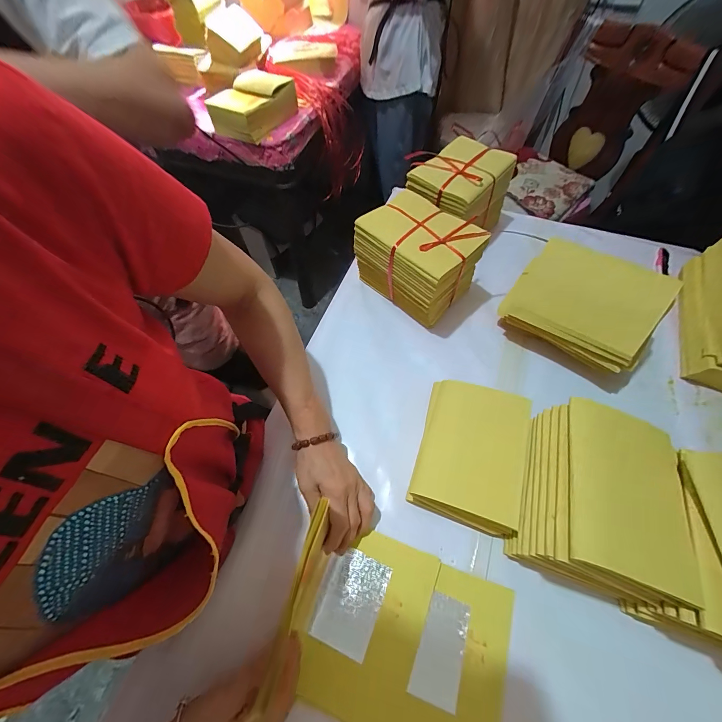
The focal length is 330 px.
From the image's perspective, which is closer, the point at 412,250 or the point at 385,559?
the point at 385,559

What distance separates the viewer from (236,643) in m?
0.363

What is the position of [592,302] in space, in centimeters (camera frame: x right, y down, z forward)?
(30.1, -7.6, 42.6)

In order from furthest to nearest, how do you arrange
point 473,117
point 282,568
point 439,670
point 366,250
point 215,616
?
point 473,117 → point 366,250 → point 282,568 → point 215,616 → point 439,670

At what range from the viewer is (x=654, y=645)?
35.2 cm

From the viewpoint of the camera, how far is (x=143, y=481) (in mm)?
205

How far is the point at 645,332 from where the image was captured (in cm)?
39.2

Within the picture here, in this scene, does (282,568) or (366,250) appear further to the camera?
(366,250)

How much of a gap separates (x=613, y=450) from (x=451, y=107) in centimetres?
171.1

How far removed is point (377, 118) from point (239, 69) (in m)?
0.506

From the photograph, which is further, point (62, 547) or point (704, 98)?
point (704, 98)

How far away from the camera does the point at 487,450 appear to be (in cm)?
39.9

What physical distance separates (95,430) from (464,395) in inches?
14.98

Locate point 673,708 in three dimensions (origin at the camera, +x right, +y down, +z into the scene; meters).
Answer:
(0.309, 0.343, 0.324)

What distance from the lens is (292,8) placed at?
53.89 inches

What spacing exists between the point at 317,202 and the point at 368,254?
1286 millimetres

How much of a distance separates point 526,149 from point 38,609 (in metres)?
1.694

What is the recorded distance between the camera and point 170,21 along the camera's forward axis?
1360 mm

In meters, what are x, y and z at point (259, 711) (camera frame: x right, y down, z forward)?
(-0.077, 0.265, 0.248)

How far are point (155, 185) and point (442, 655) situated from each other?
0.483 metres

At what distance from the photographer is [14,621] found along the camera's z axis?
16.0 centimetres

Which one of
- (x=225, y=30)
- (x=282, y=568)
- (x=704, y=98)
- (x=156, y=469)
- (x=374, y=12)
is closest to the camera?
(x=156, y=469)

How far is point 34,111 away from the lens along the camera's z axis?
152 mm
